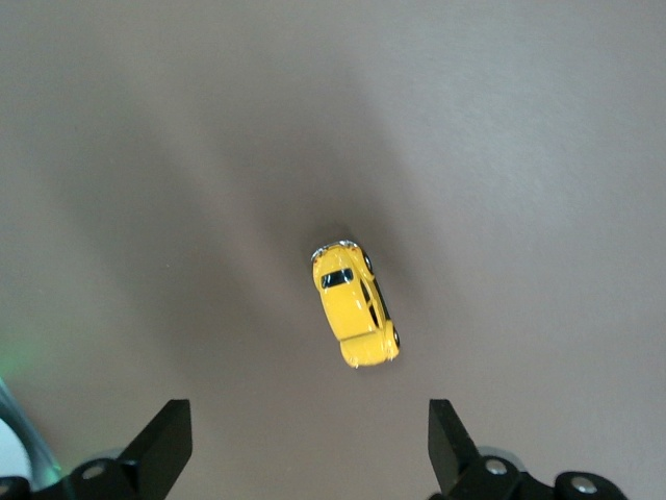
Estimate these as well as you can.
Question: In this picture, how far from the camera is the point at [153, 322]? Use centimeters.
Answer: 38.7 cm.

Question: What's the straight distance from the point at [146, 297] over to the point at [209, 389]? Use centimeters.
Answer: 10.8 cm.

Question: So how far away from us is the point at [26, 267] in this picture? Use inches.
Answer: 15.7 in.

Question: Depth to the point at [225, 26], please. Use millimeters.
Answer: 303 mm.

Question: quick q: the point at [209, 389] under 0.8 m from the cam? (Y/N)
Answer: Y.

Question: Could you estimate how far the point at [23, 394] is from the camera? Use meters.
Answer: 0.445 m.

